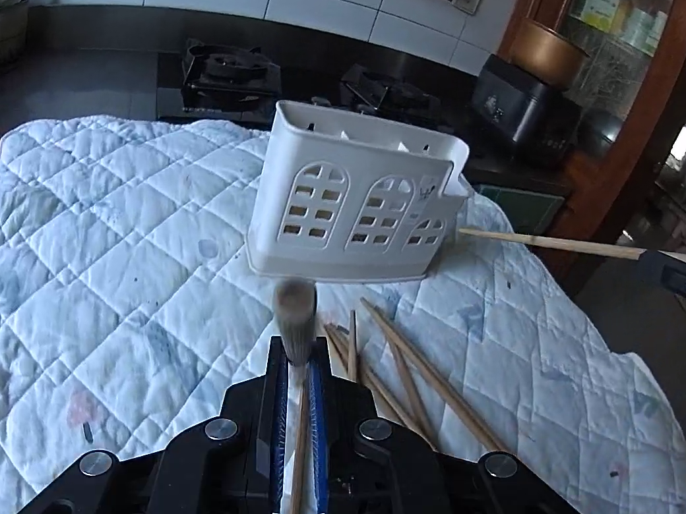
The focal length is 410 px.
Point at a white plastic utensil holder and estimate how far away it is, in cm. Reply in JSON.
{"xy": [354, 202], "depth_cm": 32.8}
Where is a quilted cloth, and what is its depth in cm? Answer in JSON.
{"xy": [84, 281], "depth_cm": 30.4}
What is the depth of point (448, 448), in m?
0.268
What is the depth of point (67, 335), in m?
0.260
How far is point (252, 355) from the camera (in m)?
0.295
